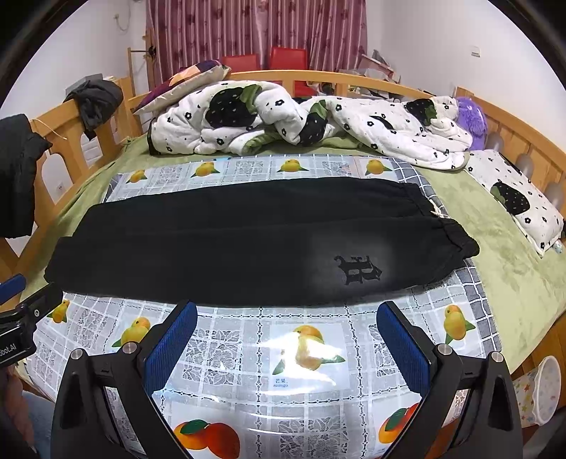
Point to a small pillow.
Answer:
[520,201]

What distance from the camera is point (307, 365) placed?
238 millimetres

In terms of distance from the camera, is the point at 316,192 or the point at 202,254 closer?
the point at 202,254

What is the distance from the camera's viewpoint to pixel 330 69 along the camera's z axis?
5.888 feet

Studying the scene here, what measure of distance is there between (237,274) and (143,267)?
0.594 feet

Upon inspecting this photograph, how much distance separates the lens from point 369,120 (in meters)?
0.66

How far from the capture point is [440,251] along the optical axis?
33.1 centimetres

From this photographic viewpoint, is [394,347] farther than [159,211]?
No

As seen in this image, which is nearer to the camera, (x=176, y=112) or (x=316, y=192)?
(x=316, y=192)

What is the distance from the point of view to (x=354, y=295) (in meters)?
0.29

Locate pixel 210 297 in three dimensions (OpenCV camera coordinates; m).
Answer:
(-0.112, 0.083, 0.298)

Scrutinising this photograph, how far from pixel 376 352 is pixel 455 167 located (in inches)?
32.65

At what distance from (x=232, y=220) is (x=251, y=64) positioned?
2.03 m

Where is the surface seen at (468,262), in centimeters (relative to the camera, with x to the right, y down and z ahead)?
(37.9, 4.5, 34.0)

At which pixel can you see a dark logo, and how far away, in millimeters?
(357, 270), 319 millimeters

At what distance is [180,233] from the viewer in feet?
1.23

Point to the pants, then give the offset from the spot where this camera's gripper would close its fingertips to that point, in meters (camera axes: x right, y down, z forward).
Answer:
(255, 240), offset (-0.054, -0.037, 0.229)

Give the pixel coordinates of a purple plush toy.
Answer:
(470, 117)

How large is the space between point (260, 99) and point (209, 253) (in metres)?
0.51

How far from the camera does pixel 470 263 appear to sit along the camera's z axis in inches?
13.28

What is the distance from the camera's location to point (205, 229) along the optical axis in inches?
16.03
